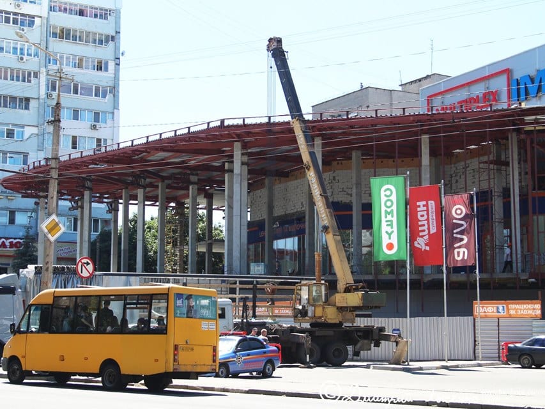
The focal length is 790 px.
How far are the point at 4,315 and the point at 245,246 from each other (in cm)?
2363

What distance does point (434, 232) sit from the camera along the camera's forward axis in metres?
31.1

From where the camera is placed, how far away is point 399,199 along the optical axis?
106 feet

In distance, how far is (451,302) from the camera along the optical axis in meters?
48.6

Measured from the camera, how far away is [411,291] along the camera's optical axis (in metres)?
50.3

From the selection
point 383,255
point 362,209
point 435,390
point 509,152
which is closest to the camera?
point 435,390

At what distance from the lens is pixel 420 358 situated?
109 feet

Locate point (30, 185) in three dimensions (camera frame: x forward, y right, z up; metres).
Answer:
(66.09, -20.21, 1.57)

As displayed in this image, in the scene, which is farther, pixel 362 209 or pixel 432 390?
pixel 362 209

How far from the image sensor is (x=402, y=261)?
51681 millimetres

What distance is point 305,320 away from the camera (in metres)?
30.8

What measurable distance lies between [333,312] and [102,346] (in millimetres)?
13620

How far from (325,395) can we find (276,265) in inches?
1856

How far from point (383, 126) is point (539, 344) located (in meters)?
19.5

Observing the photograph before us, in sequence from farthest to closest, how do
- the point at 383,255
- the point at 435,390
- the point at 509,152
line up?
the point at 509,152
the point at 383,255
the point at 435,390

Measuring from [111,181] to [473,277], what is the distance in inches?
1176

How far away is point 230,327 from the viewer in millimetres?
33571

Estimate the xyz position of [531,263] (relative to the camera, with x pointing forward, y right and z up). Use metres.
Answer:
(46.18, 15.17, -3.46)

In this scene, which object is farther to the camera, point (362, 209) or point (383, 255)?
point (362, 209)

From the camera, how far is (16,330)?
20.8m

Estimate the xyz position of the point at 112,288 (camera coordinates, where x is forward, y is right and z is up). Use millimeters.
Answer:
(19033, -3841, -2020)

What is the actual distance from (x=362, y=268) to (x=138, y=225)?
818 inches
